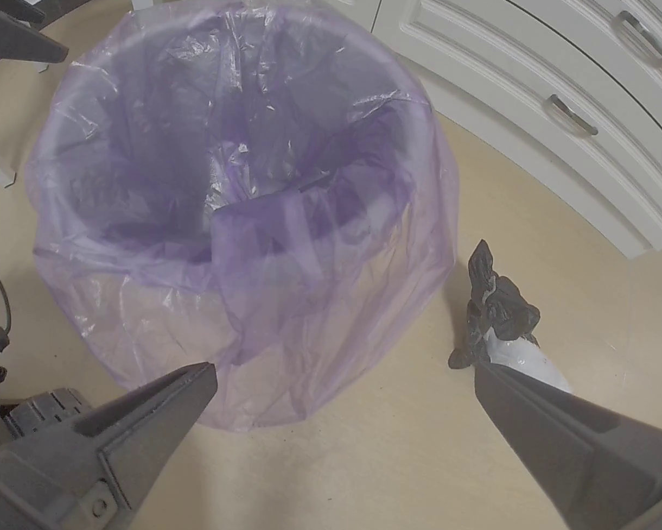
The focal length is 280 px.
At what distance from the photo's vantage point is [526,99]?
377 millimetres

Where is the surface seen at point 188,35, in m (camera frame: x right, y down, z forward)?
(-0.114, -0.174, 0.160)

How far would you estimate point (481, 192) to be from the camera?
17.90 inches

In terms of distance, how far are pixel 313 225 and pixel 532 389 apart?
9.3 centimetres

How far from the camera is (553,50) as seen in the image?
11.13 inches

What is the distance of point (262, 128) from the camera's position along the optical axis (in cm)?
23.1

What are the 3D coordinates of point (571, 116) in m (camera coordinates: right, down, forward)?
(0.413, -0.241, 0.342)

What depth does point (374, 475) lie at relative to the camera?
0.288 meters

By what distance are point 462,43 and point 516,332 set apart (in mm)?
460

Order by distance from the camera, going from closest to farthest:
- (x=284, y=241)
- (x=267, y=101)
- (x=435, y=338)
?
1. (x=284, y=241)
2. (x=267, y=101)
3. (x=435, y=338)

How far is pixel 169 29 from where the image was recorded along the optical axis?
5.83 inches

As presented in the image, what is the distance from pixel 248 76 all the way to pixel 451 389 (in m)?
0.413

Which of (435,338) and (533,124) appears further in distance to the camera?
(533,124)

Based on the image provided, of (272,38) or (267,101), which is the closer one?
(272,38)

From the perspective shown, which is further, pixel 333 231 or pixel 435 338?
pixel 435 338

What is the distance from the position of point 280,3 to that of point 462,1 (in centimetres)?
35.4

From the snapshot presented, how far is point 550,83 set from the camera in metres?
0.328

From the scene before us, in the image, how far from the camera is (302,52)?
17.9cm

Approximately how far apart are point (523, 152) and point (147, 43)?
627 millimetres

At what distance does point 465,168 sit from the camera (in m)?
0.469

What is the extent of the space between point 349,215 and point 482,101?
19.85 inches

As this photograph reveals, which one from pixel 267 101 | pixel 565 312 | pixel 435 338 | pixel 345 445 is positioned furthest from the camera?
pixel 565 312

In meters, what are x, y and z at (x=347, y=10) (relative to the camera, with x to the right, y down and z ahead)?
(0.028, -0.485, 0.407)
